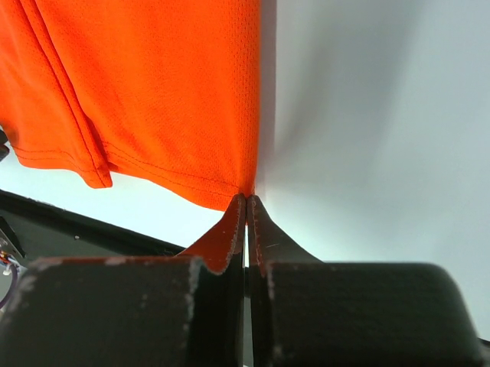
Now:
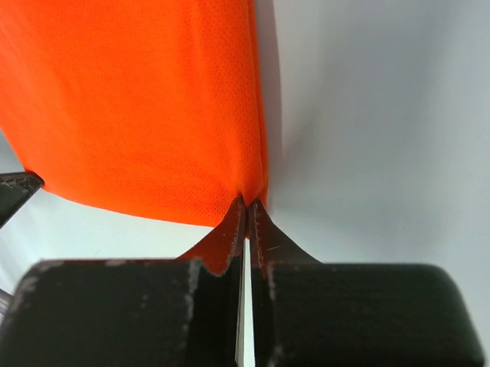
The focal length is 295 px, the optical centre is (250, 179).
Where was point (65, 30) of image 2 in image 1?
out of view
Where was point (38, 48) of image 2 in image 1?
out of view
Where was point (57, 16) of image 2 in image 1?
out of view
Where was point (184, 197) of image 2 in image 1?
out of view
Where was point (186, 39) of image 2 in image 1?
out of view
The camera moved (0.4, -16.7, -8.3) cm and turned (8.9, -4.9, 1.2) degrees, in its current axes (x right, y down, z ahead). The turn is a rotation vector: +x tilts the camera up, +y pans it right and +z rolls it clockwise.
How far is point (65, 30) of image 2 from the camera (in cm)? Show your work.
In image 1: out of view, so can't triangulate
Estimated depth ≈ 17.2 cm
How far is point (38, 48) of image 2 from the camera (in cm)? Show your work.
In image 1: out of view, so can't triangulate
Estimated depth ≈ 18.8 cm
